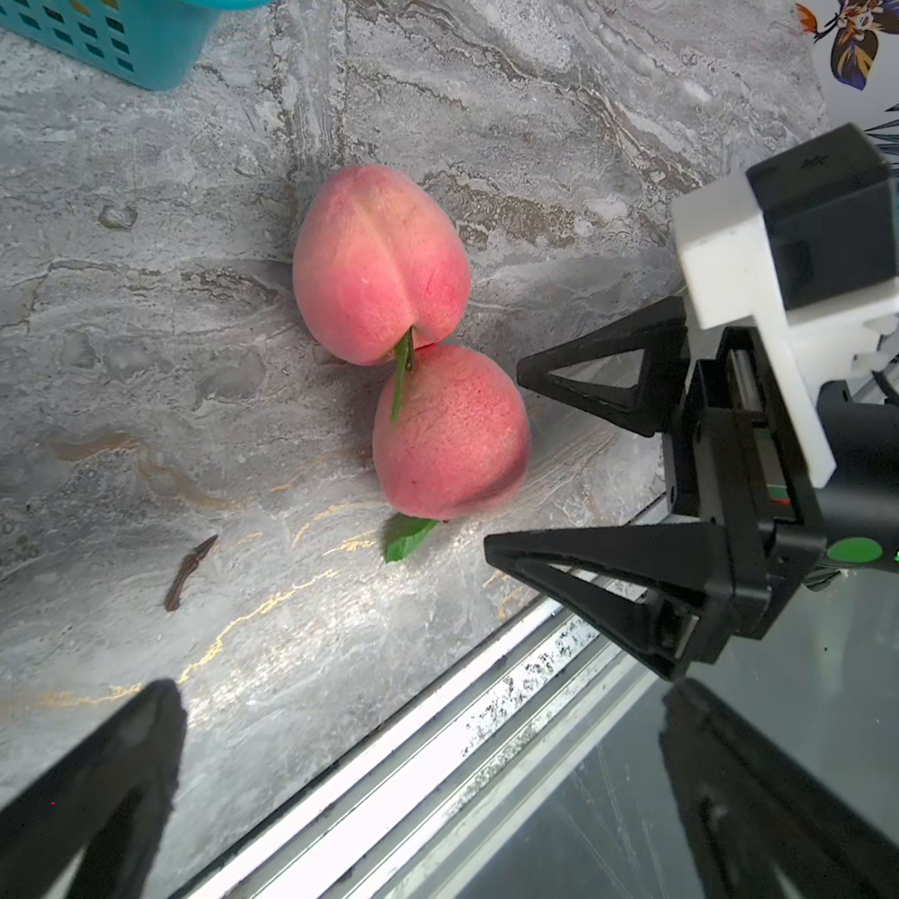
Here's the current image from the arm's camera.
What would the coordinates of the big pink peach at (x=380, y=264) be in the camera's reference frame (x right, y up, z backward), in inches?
(-0.7, 2.2, -7.5)

